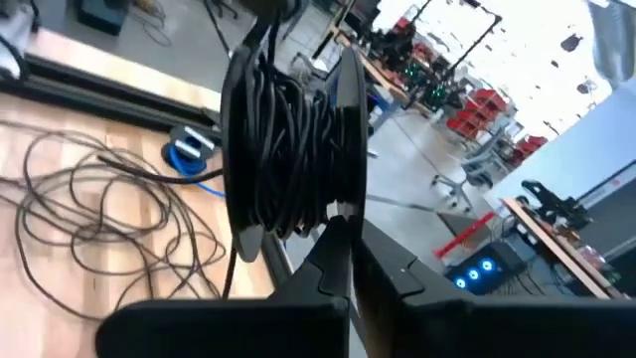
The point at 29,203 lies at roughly 0.30 meters from the camera.
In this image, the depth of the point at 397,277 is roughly 0.06 meters.
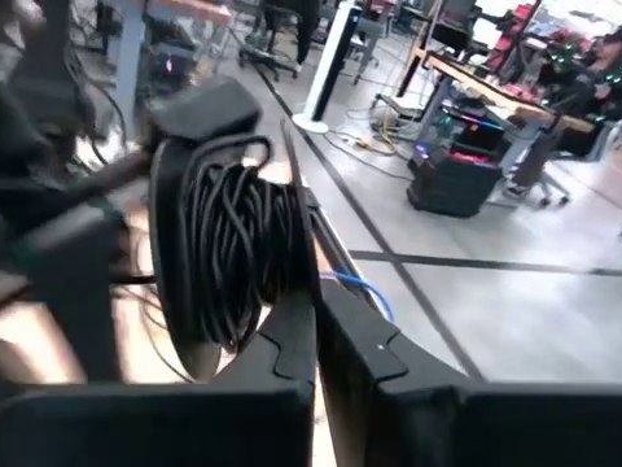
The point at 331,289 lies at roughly 0.10 meters from the camera.
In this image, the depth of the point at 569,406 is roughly 0.04 meters.
